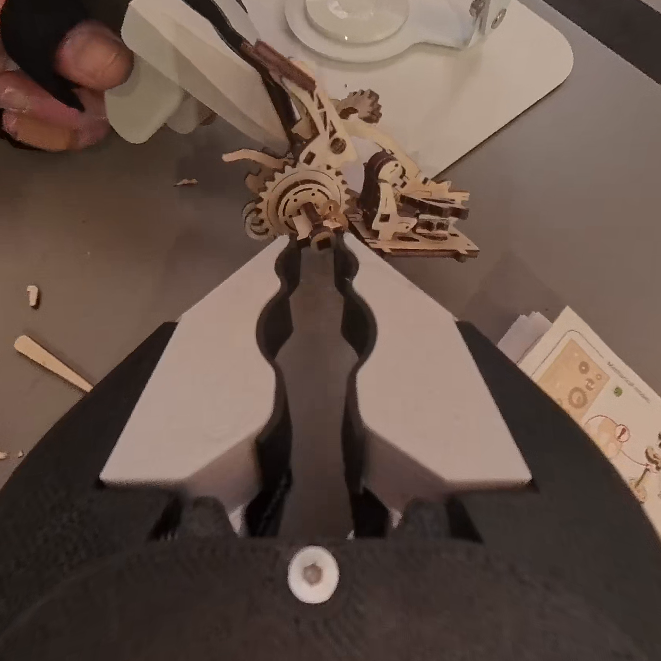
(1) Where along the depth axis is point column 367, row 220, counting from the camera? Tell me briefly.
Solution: The range from the camera to point column 367, row 220 is 0.151 m.
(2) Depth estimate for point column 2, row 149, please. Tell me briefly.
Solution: From where the picture was taken, point column 2, row 149 is about 0.214 m away.
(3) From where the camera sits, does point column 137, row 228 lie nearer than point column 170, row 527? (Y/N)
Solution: N
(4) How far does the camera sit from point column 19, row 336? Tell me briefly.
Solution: Relative to the camera, point column 19, row 336 sits at a depth of 0.192 m.
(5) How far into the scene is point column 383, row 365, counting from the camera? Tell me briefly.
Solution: The range from the camera to point column 383, row 365 is 0.085 m.
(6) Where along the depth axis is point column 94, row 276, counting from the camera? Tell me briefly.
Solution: Point column 94, row 276 lies at roughly 0.200 m from the camera.
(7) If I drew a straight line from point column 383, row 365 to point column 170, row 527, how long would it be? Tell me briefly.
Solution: The estimated distance from point column 170, row 527 to point column 383, row 365 is 0.045 m.
